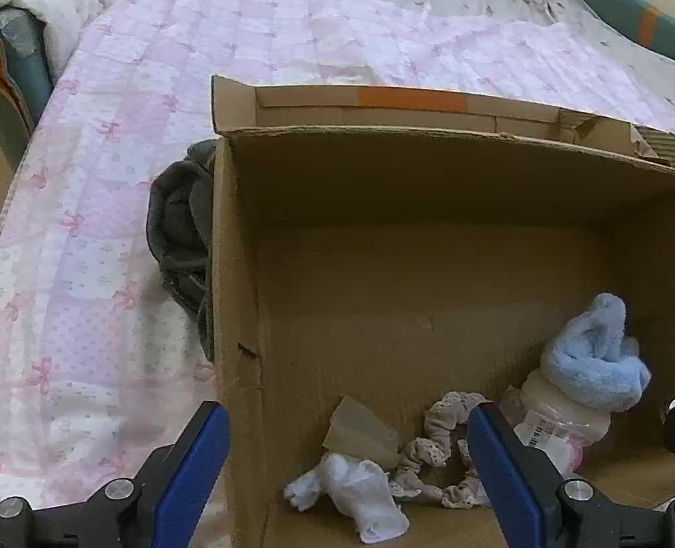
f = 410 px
1. How much distance separates the camera from point <334, 444>, in cm? Digits only.
20
2. What's the distance between point <608, 354> and point <334, 444>, in cm? Digits only.
16
3. Do you think point <161, 226> or point <608, 354> is closer to the camera?
point <608, 354>
